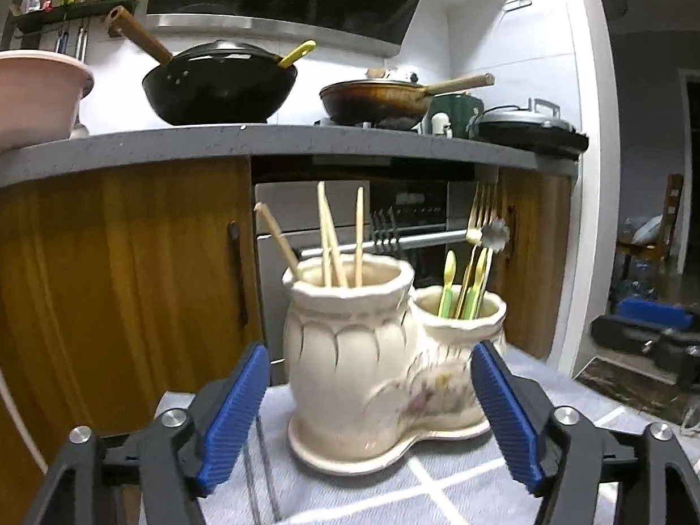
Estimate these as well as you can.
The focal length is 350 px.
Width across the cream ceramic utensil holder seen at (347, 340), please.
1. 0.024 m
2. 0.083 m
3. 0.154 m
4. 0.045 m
2
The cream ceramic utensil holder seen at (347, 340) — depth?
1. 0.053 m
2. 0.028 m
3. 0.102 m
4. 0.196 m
4
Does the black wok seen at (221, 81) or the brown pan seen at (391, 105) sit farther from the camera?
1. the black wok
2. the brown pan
2
